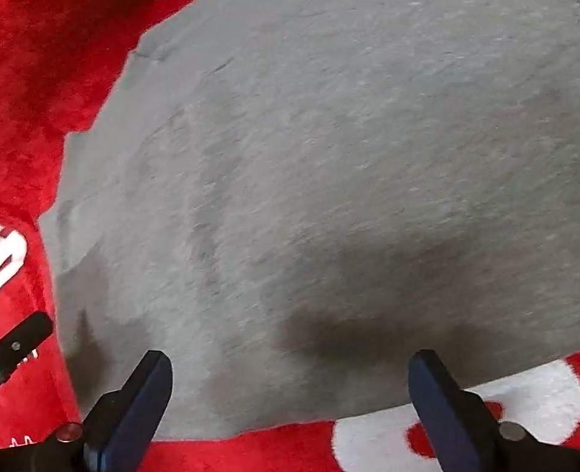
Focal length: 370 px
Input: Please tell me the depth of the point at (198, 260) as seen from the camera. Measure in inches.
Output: The estimated depth of the point at (198, 260) from the camera is 8.7 in.
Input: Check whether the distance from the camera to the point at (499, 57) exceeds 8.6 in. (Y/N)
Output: N
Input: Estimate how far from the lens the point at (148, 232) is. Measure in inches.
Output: In camera coordinates, the point at (148, 232) has a depth of 9.8 in.
